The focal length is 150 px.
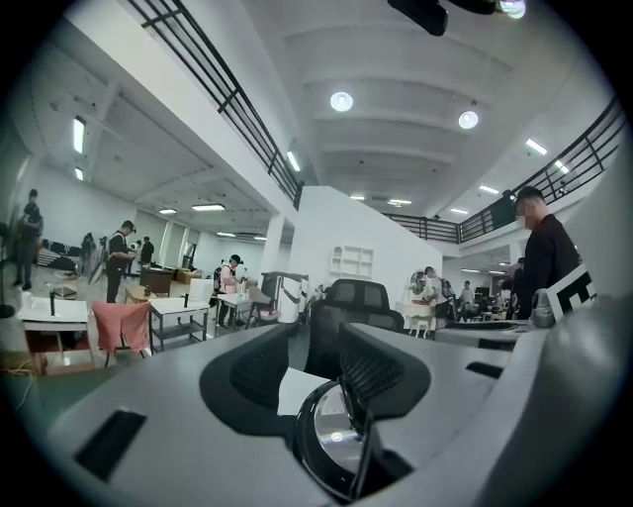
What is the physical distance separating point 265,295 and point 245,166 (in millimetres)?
2339

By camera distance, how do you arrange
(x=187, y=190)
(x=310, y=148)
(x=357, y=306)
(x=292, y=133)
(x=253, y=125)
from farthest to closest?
(x=310, y=148) > (x=292, y=133) > (x=187, y=190) > (x=253, y=125) > (x=357, y=306)

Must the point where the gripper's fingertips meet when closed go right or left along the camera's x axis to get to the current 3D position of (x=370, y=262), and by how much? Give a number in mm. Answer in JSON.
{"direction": "right", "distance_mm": 1454}

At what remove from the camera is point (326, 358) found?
760 millimetres

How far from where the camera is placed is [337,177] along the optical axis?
730.5 cm

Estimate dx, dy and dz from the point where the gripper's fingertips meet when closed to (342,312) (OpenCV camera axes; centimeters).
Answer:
(15.7, 31.7, 74.1)

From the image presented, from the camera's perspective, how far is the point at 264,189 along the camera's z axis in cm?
289.9

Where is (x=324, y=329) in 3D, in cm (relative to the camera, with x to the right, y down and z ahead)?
(5.9, 47.5, 84.2)

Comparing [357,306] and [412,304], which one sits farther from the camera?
[412,304]

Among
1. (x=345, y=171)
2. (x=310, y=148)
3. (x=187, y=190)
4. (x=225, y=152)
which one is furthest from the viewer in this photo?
(x=345, y=171)

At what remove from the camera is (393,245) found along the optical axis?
3887 millimetres

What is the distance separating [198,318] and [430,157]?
894.4 centimetres

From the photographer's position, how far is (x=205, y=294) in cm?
421.1

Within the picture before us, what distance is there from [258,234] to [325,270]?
128.38 inches

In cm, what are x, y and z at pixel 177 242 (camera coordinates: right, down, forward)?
(-573.0, -35.4, 494.8)

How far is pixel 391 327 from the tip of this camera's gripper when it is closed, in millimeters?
844

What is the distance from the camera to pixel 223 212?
175.51 inches

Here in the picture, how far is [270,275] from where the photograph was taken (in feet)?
9.100

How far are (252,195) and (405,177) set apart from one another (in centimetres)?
687.6

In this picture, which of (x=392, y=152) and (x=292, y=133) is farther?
(x=392, y=152)

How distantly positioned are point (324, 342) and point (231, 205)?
177.19 inches

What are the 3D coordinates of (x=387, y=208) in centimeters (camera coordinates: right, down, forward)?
(356.4, -209.0, 685.7)

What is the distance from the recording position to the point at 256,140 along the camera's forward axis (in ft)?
8.351

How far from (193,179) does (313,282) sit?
12.467ft

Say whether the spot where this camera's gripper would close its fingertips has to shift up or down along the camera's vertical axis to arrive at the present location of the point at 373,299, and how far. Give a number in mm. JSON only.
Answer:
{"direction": "down", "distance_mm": 230}

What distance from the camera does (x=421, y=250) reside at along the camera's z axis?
12.362 feet

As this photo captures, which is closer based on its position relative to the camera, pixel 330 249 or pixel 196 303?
pixel 196 303
